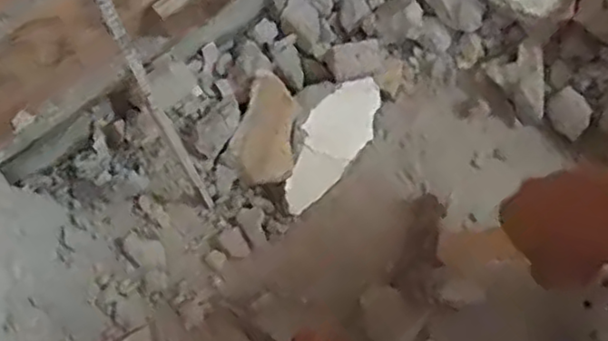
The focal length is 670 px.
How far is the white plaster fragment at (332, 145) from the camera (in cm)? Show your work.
Edge pixels: (377, 85), (284, 197)
Physical size: about 16.2 cm
Size in pixels = sqrt((377 - 284)^2 + (197 - 85)^2) = 146 px
Distance from the camera = focal length * physical size / size in pixels = 670 * 16.2 / 146 = 74.3 cm
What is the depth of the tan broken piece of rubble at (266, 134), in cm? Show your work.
Edge pixels: (284, 84), (246, 183)
Physical size: about 11.4 cm
Size in pixels = sqrt((284 - 246)^2 + (183 - 84)^2) = 106 px
Distance from the camera = focal length * physical size / size in pixels = 670 * 11.4 / 106 = 72.1 cm
